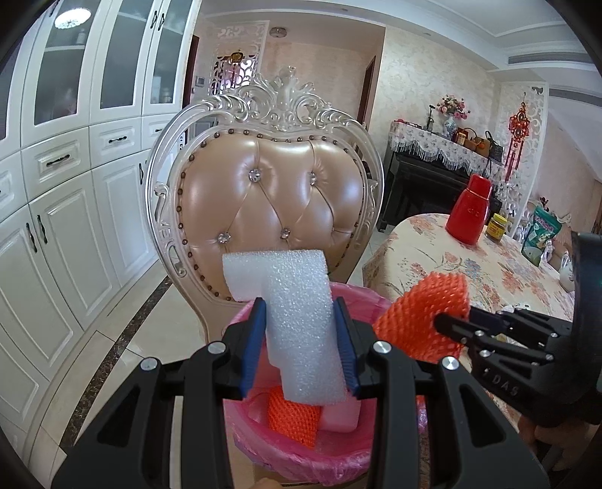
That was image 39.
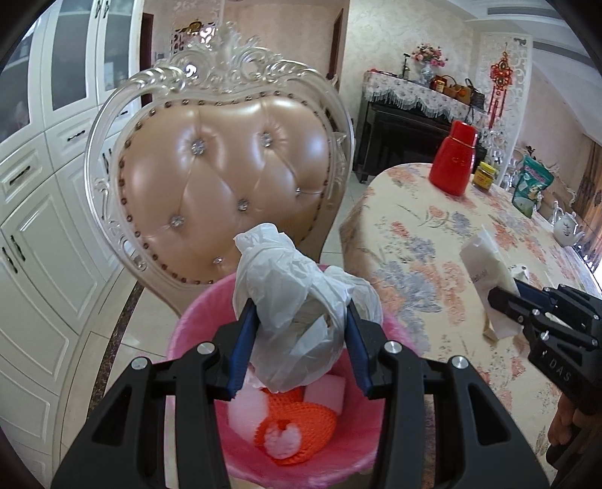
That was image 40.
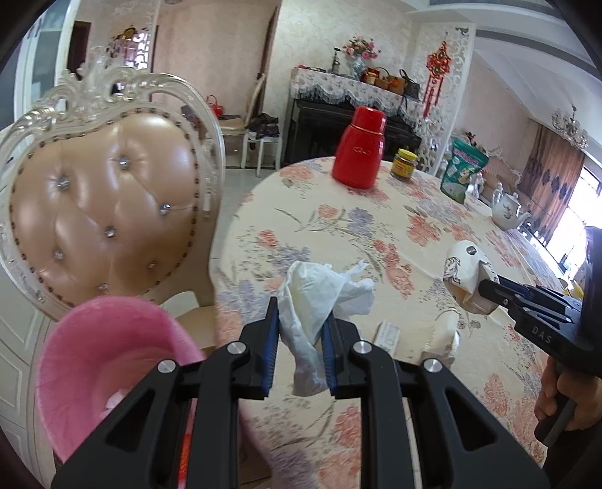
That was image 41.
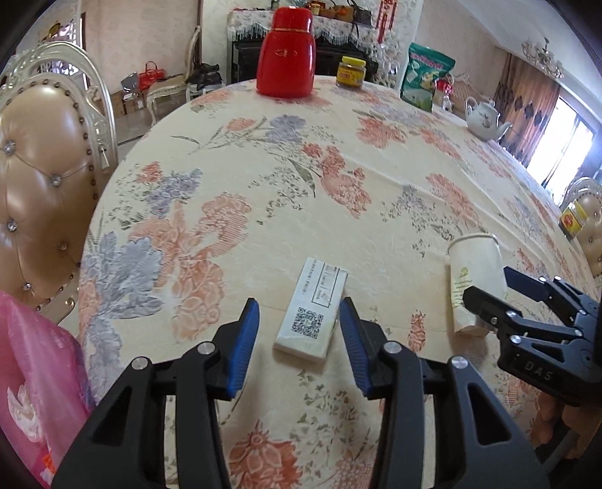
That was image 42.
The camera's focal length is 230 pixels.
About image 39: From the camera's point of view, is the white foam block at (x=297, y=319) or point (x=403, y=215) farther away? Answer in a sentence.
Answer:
Of the two, point (x=403, y=215) and the white foam block at (x=297, y=319), the farther is point (x=403, y=215).
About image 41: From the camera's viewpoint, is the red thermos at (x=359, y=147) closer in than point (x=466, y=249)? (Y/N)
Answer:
N
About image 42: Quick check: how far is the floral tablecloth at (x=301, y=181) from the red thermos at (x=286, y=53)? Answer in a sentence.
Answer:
A straight line from the floral tablecloth at (x=301, y=181) to the red thermos at (x=286, y=53) would be 0.36 m long.
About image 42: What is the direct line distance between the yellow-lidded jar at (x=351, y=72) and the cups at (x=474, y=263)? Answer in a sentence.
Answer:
From the yellow-lidded jar at (x=351, y=72) to the cups at (x=474, y=263) it is 0.68 m.
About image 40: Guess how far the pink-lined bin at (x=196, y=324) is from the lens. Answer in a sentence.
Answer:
From where the picture was taken, the pink-lined bin at (x=196, y=324) is about 0.22 m away.
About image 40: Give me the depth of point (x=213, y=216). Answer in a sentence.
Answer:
Along the camera's viewing axis, point (x=213, y=216) is 0.38 m out.
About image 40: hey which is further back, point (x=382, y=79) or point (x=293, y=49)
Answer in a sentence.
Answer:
Of point (x=382, y=79) and point (x=293, y=49), the one farther from the camera is point (x=293, y=49).
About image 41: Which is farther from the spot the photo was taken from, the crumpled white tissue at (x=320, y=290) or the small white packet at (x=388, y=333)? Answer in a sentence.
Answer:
Of the pair the crumpled white tissue at (x=320, y=290) and the small white packet at (x=388, y=333), the one farther out is the small white packet.
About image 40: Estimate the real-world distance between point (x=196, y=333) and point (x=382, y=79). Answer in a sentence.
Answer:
A string stretched from point (x=196, y=333) to point (x=382, y=79) would measure 2.50 m.
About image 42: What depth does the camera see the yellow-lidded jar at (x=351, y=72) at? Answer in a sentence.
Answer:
The camera sees the yellow-lidded jar at (x=351, y=72) at a depth of 0.55 m.
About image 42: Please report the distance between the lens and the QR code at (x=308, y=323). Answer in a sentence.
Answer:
The z-distance from the camera to the QR code at (x=308, y=323) is 0.14 m.
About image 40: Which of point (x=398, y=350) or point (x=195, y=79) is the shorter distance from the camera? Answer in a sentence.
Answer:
Of point (x=398, y=350) and point (x=195, y=79), the camera is closer to point (x=398, y=350).
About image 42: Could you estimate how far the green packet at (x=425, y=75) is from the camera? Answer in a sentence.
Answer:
From where the picture was taken, the green packet at (x=425, y=75) is about 0.53 m away.
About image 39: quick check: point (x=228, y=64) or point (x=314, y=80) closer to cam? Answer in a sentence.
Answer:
Weighing point (x=228, y=64) against point (x=314, y=80) for camera distance, the nearer is point (x=228, y=64).
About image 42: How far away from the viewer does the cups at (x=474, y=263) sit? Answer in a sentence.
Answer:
The image puts the cups at (x=474, y=263) at a depth of 0.15 m.
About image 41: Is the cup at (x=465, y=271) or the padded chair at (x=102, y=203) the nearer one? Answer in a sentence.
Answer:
Between the cup at (x=465, y=271) and the padded chair at (x=102, y=203), the lens is nearest to the cup.
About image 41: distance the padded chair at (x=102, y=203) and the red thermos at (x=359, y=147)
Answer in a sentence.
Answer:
As the crow flies, the padded chair at (x=102, y=203) to the red thermos at (x=359, y=147) is 0.61 m.
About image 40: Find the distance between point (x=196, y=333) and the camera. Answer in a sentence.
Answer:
Relative to the camera, point (x=196, y=333) sits at a depth of 0.22 m.
